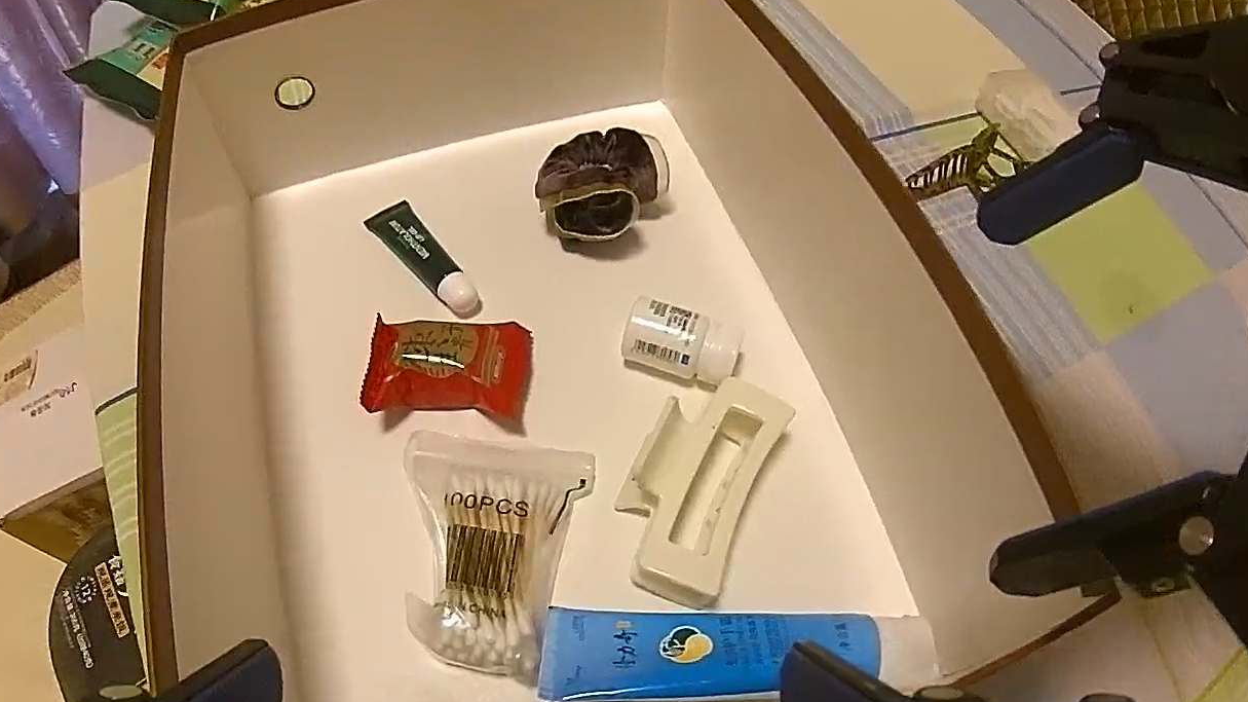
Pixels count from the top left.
foreground pick, the small white box at pixel (41, 454) vs the red packet at pixel (423, 366):
red packet
the red packet at pixel (423, 366) longest visible dimension (metres):
0.066
true width of the red packet at pixel (423, 366) (metres):
0.035
the small white box at pixel (41, 454) distance from the red packet at pixel (423, 366) (metres):
0.310
